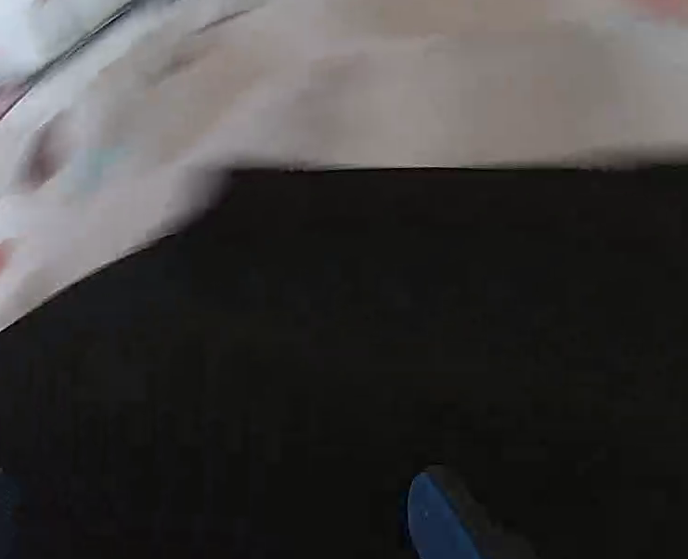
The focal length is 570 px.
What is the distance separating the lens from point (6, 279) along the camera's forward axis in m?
0.418

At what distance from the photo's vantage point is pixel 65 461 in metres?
0.273

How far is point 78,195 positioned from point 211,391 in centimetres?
24.9

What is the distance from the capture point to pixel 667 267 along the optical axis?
7.49 inches

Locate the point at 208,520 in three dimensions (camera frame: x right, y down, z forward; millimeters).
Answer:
(-56, 105, 227)

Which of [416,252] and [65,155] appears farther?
[65,155]

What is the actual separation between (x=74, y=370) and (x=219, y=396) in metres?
0.107

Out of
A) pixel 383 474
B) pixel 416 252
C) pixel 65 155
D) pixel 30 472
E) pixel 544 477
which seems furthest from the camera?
pixel 65 155

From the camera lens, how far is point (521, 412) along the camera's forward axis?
194 mm

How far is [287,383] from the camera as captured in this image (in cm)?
24.0

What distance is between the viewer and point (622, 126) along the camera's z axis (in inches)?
8.87

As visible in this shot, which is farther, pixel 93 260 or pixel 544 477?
pixel 93 260

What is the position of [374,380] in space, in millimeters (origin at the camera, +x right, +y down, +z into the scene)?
(13, 39, 224)

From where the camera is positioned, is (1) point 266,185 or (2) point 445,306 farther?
(1) point 266,185

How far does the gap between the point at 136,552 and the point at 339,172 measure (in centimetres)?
21.0

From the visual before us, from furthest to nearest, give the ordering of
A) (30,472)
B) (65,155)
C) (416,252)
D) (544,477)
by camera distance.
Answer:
(65,155)
(30,472)
(416,252)
(544,477)

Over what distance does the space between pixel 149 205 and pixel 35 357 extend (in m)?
0.123

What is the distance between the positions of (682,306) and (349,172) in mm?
167

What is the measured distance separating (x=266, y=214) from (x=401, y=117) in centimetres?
8.7

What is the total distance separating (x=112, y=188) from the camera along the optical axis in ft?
1.281

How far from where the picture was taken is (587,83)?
0.800 ft

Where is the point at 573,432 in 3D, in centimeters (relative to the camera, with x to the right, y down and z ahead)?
(8.2, 5.1, 18.3)

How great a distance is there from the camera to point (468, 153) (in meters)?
0.257
